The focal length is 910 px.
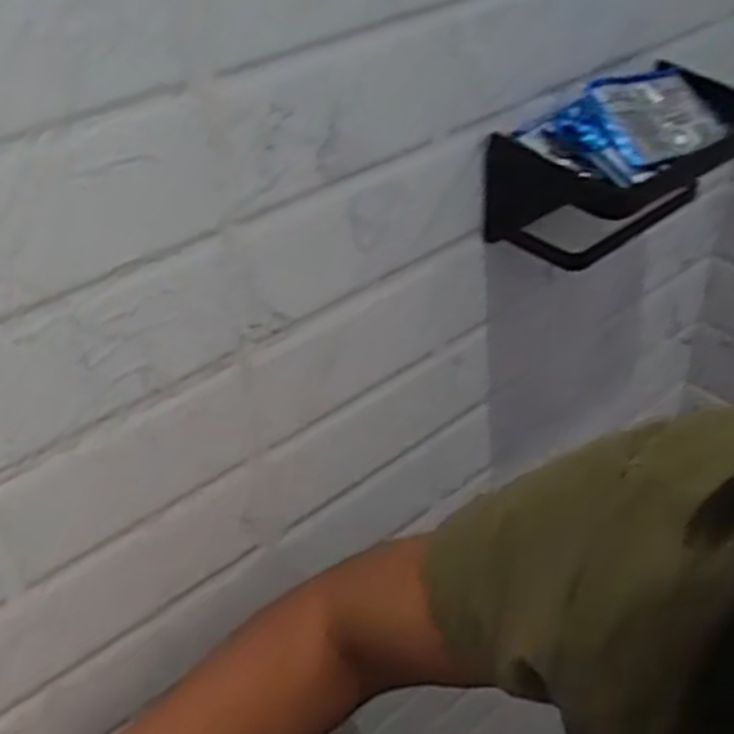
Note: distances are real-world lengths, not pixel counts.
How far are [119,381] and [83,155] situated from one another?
117 mm

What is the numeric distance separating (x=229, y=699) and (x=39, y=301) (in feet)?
0.76

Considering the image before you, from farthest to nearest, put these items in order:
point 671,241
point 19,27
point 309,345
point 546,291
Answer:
point 671,241, point 546,291, point 309,345, point 19,27

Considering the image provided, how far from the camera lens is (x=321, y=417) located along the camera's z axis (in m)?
0.56

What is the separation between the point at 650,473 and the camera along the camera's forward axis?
11.84 inches

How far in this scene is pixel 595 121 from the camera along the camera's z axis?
532mm

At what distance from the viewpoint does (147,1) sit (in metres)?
0.37

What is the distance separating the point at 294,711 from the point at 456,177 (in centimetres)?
32.1

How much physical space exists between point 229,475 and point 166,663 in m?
0.14

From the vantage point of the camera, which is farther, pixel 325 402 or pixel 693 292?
pixel 693 292

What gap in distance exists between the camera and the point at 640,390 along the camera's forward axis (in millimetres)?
883

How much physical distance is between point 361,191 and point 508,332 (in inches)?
8.50

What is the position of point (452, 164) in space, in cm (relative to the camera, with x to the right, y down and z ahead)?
(5.2, -12.3, 54.7)

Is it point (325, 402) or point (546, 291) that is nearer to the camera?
point (325, 402)

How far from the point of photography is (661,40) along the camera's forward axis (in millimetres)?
629

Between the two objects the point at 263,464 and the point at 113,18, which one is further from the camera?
the point at 263,464

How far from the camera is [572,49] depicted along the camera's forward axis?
0.56 m

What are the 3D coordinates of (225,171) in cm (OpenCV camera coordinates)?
(-6.8, -9.4, 43.5)

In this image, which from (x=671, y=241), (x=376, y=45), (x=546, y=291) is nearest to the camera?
(x=376, y=45)

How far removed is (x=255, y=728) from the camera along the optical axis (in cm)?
48.2

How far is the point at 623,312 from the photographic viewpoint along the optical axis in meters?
0.78

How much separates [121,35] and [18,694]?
0.35 meters

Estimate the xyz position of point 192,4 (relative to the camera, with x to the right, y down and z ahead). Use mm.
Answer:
(-74, -154, 383)
